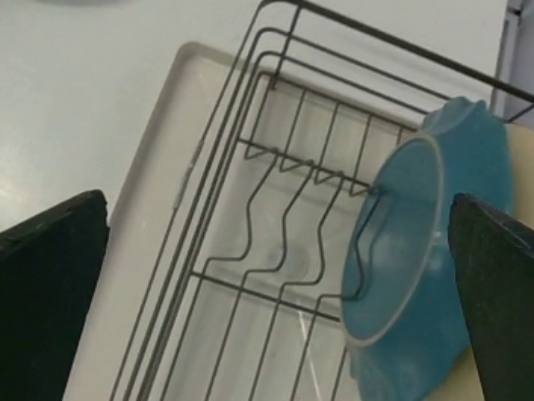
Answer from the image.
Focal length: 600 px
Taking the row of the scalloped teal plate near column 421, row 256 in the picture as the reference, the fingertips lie above it.
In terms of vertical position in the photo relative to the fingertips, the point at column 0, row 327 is further down.
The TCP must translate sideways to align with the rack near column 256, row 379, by 2.5 centimeters left.
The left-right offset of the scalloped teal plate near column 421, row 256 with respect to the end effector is 7.6 centimeters right.
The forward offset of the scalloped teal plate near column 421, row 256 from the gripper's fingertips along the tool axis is 8.3 centimeters.
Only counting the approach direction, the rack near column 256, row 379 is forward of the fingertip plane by 6.1 centimeters.
